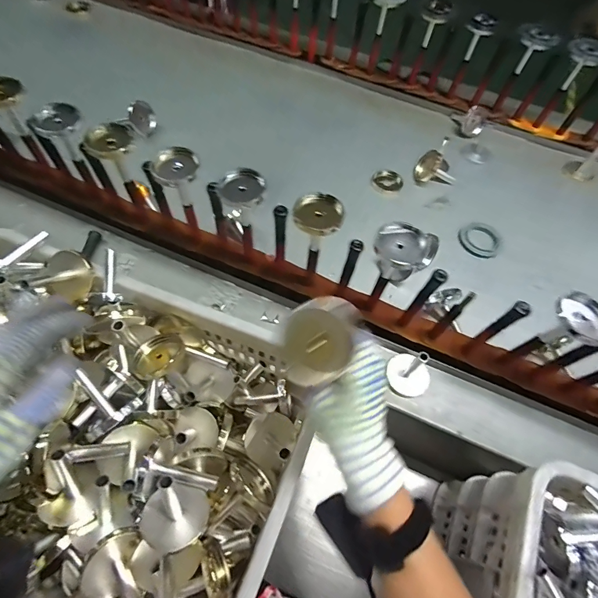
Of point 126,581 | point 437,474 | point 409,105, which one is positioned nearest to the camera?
point 126,581

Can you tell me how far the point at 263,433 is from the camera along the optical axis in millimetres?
458

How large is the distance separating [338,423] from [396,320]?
0.301m

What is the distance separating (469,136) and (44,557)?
1.022 m

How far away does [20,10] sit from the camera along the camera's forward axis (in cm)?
107.0

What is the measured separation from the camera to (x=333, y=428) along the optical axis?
11.94 inches

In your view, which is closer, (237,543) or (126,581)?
(126,581)

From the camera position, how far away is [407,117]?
2.917 ft

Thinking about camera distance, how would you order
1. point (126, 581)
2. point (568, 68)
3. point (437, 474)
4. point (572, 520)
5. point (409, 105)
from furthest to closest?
1. point (409, 105)
2. point (568, 68)
3. point (437, 474)
4. point (572, 520)
5. point (126, 581)

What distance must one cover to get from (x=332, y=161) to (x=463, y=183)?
12.17 inches

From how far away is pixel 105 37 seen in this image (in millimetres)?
1105

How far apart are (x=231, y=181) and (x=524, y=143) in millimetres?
736

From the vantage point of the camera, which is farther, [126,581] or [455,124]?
[455,124]

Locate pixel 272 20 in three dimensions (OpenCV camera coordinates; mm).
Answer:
(-68, -702, 928)

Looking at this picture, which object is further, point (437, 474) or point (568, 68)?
point (568, 68)

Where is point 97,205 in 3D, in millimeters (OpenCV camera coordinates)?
(-378, -176, 691)

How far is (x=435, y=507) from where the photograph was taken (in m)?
0.616

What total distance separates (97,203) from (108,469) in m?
0.502

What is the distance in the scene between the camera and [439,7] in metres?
0.764

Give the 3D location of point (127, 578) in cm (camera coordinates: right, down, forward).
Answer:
(-16.3, 26.6, 35.1)

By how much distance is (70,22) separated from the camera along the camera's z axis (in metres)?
1.096

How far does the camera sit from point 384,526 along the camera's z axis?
29.5 cm

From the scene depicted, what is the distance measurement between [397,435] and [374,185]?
19.32 inches
